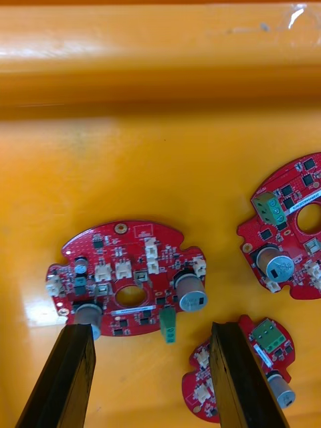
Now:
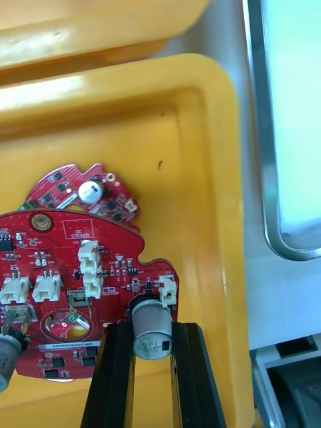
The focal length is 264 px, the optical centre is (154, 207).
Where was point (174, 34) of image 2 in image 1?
out of view
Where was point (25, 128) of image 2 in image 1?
[296, 93]
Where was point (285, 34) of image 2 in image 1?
out of view
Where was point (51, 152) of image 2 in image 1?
[309, 131]
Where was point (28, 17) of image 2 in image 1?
out of view
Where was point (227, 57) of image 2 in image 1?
out of view
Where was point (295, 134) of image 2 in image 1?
out of view
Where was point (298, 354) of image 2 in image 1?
out of view
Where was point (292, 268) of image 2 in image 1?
out of view
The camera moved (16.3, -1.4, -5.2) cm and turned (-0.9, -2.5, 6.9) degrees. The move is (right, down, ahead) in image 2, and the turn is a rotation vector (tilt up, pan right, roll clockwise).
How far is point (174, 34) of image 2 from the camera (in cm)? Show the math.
Same point in image 1: out of view, so can't triangulate
Depth by eye ≈ 12.1 cm
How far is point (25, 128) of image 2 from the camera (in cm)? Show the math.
Same point in image 1: (296, 93)
Lens distortion: small
With the camera's turn undone = (296, 93) rotated by (0.9, 2.5, -6.9) degrees = (297, 68)
Shift in x = 297 - 25 = 272 px
Pixels from centre = 297 - 154 = 143 px
Depth = (focal length × move right - pixels from centre × move ahead) / shift = (264 × 16.3 - 143 × (-5.2)) / 272 = (4303.2 - (-743.6)) / 272 = 5046.8 / 272 = 18.6 cm
